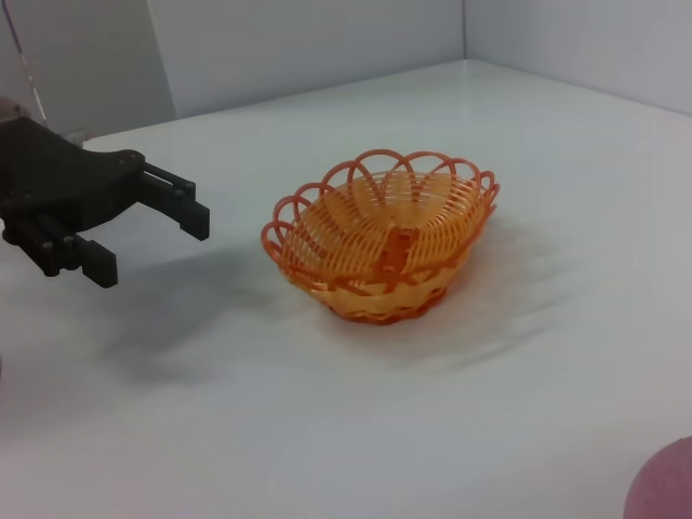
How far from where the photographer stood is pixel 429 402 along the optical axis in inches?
11.23

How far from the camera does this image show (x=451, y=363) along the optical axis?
1.007 ft

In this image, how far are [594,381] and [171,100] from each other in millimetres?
645

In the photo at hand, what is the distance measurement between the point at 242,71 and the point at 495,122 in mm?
332

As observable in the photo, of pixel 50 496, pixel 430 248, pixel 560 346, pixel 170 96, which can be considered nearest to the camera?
pixel 50 496

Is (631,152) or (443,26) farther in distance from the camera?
(443,26)

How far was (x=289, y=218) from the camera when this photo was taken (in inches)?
18.72

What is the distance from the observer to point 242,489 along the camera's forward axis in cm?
25.5

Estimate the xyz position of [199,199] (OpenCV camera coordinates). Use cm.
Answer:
(-12.7, -5.1, 54.0)

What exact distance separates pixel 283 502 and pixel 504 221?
0.254m

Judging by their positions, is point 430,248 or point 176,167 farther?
point 176,167

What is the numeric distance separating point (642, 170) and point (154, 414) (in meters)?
0.376

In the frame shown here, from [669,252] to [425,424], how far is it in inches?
7.56

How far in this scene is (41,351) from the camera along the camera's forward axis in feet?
1.185

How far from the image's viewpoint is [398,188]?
0.397 metres

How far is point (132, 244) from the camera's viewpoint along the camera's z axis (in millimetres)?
474

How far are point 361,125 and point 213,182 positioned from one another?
0.579ft

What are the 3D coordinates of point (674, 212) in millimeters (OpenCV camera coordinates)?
(201, -30, 414)

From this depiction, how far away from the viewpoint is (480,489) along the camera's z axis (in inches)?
9.48

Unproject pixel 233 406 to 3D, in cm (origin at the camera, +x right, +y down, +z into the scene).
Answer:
(-5.5, 6.6, 30.0)

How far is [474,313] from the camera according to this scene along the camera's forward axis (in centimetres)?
34.2

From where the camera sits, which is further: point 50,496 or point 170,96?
point 170,96

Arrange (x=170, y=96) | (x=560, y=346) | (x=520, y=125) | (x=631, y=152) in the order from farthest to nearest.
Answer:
(x=170, y=96), (x=520, y=125), (x=631, y=152), (x=560, y=346)
